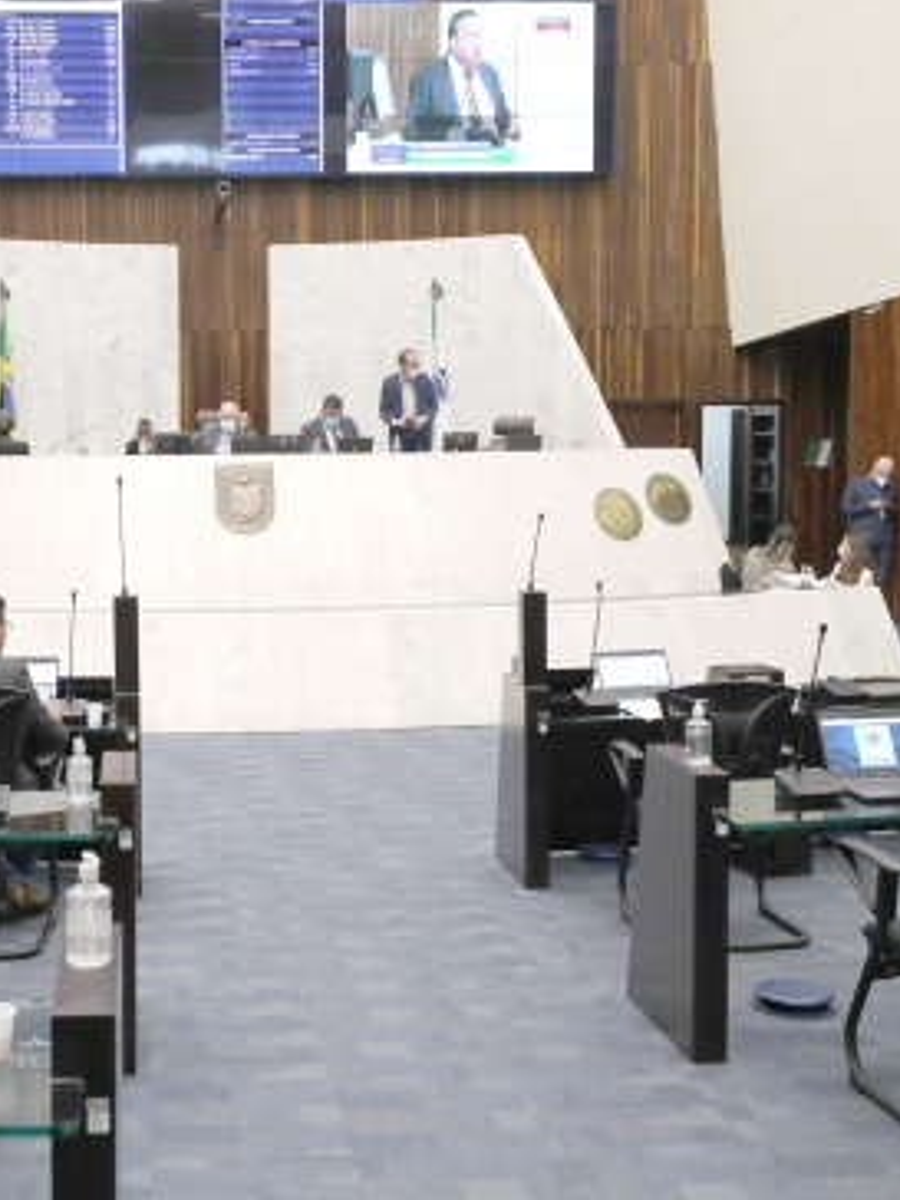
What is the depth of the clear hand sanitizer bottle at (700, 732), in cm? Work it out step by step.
Opposite edges: (699, 700), (699, 766)
Actual span ≈ 21.0 cm
Span in the image = 766 − 700 = 66 px
Focal length ≈ 1620 px
Depth = focal length × actual span ÷ span in the image = 1620 × 21.0 ÷ 66 = 515.5 cm
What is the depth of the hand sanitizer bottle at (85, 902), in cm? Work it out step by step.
Opposite edges: (88, 850), (88, 969)
Actual span ≈ 21.5 cm
Span in the image = 969 − 850 = 119 px
Depth = focal length × actual span ÷ span in the image = 1620 × 21.5 ÷ 119 = 292.7 cm
